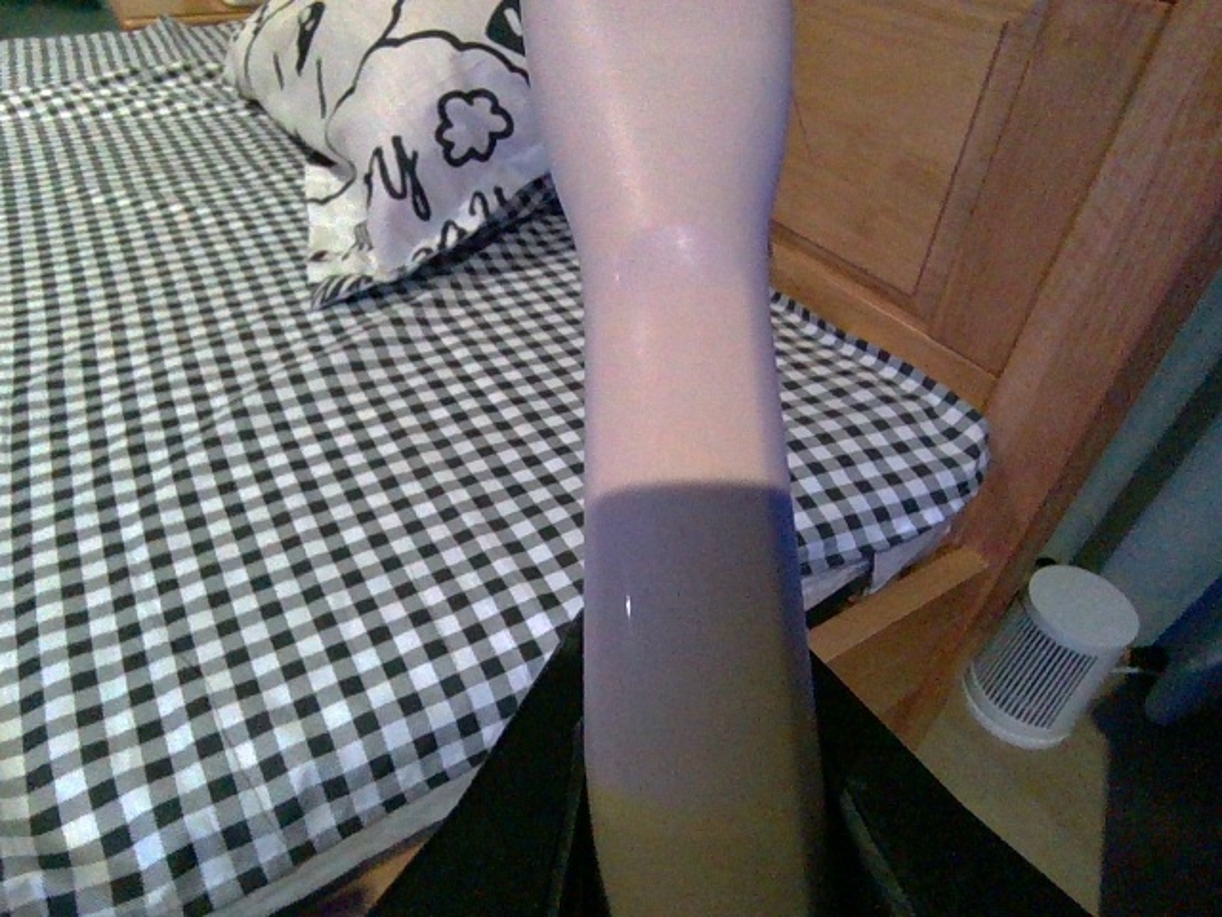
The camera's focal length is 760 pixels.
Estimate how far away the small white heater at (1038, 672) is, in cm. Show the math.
Real size ≈ 24.5 cm
Endpoints: (995, 735), (1104, 580)
Size in pixels = √((1104 − 995)² + (735 − 580)²) = 189 px
Depth = focal length × real size ÷ size in pixels = 760 × 24.5 ÷ 189 = 98.5 cm
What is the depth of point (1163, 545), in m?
0.968
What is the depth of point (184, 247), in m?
0.684
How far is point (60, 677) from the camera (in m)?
0.354
